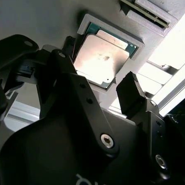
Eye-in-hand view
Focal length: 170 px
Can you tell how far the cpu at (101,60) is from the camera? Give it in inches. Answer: 5.9 in from the camera.
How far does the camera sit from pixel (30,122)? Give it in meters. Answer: About 0.240 m.
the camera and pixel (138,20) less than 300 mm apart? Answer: Yes.
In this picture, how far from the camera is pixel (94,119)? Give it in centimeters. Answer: Depth: 7.4 cm.
